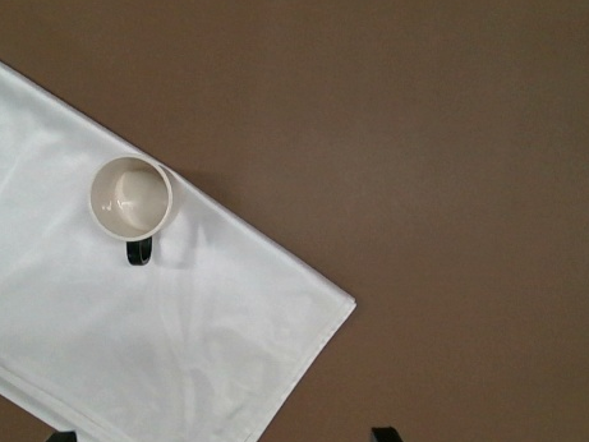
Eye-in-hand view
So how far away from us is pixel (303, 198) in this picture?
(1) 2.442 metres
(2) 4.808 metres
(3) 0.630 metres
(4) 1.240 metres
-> 3
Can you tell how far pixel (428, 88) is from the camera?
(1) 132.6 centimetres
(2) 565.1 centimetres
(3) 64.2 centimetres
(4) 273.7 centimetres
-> 3
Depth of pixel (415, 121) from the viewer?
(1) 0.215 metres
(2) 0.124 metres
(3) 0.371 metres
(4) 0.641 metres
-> 4
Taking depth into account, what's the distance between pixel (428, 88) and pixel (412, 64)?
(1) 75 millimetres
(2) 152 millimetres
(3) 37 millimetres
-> 3
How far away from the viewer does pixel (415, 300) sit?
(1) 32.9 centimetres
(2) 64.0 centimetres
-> 2
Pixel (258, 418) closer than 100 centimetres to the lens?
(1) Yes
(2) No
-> 1
